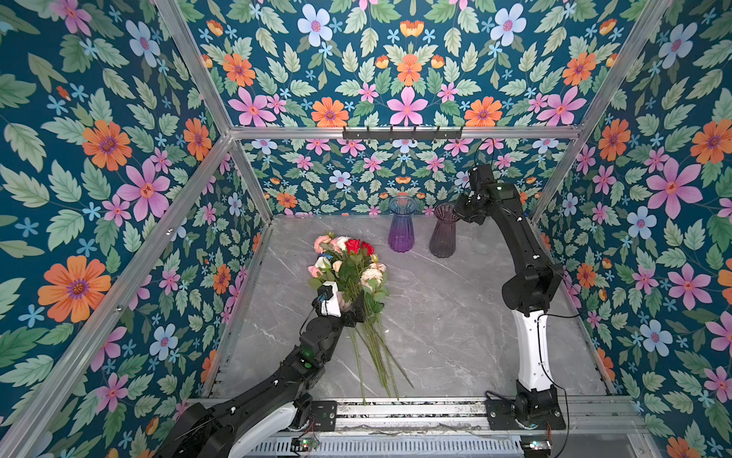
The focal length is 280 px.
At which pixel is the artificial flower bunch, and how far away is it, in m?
(350, 266), 0.967 m
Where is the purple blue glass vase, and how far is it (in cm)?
(401, 224), 97.0 cm
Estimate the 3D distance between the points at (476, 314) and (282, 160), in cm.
88.5
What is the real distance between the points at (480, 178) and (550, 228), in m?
0.60
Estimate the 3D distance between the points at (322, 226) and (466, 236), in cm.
60.6
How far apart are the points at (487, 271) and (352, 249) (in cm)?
51.8
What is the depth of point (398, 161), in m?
1.05
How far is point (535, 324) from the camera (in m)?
0.64
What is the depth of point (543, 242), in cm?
119.7
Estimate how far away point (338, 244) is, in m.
1.00
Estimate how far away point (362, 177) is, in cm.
111.1
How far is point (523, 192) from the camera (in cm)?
116.4
